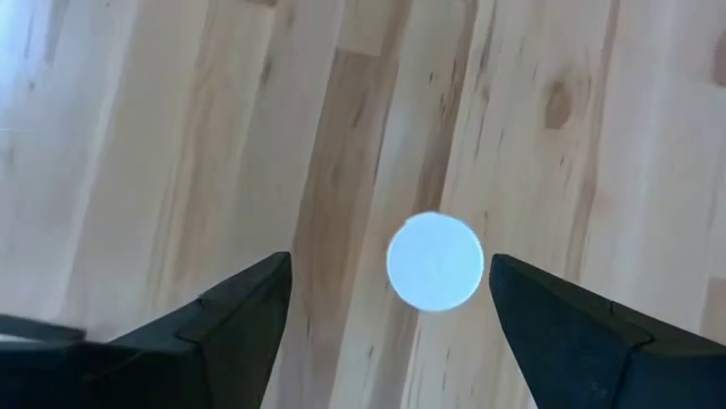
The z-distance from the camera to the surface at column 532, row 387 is 0.087 m.
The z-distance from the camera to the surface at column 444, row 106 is 0.243 m.
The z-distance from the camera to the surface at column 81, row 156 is 0.238 m.
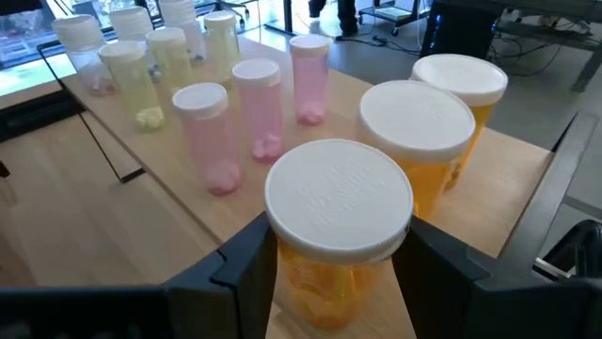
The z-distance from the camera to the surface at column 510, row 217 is 0.167 m.
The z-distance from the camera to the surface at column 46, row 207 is 0.373 m.
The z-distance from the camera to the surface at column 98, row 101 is 0.272 m.
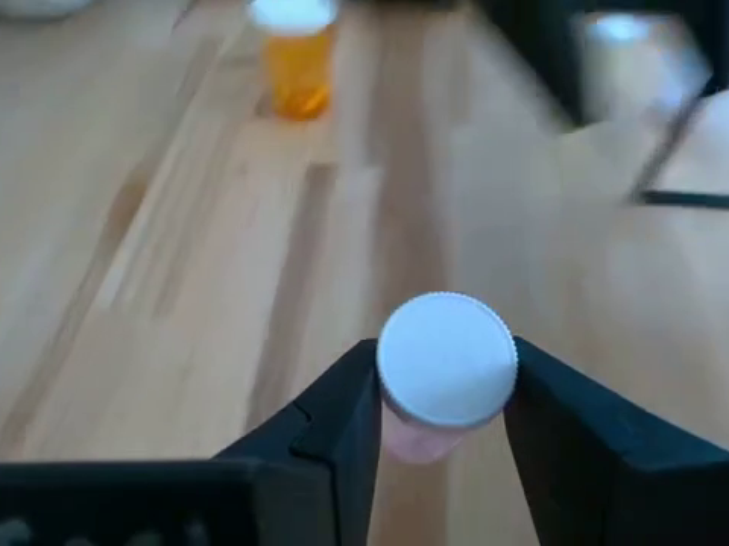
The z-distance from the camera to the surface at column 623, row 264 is 0.257 m.
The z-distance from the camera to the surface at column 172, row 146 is 0.312 m.
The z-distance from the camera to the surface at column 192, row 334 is 0.237 m.
